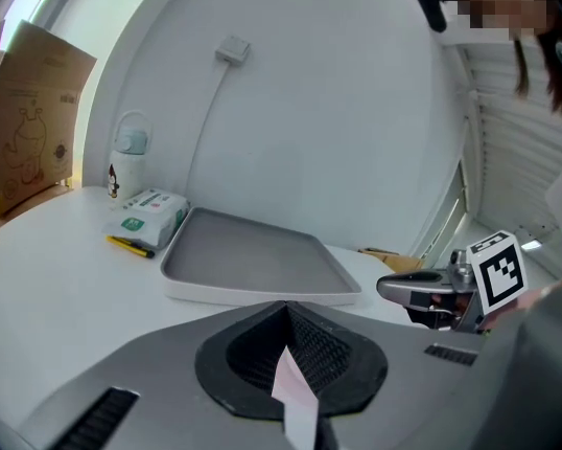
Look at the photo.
From the surface at (417, 195) to the surface at (268, 259) it is 1294 millimetres.
Of the surface at (268, 259) and the surface at (151, 225), the lower depth value goes to the surface at (151, 225).
By my estimate, the surface at (163, 212) is 252 millimetres from the camera.
In this image, the depth of the surface at (417, 195) is roughly 985 millimetres.
